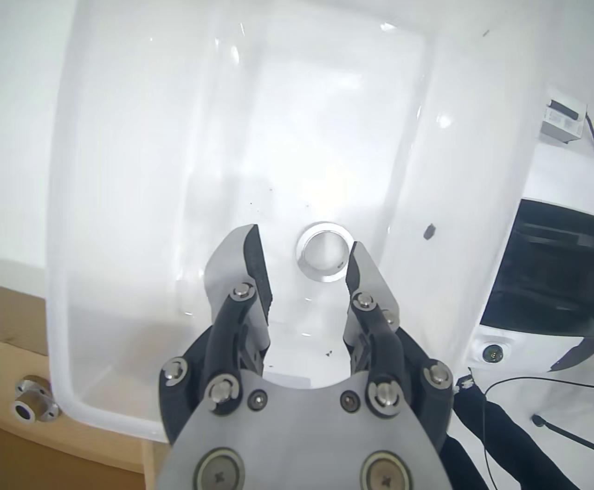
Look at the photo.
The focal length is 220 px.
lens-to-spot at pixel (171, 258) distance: 19.1 cm.
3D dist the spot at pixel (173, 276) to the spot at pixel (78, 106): 16.1 cm.
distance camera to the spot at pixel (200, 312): 19.8 cm.
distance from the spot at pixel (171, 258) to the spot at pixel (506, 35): 35.4 cm.
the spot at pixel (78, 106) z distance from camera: 16.6 cm.
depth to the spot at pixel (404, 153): 18.4 cm.
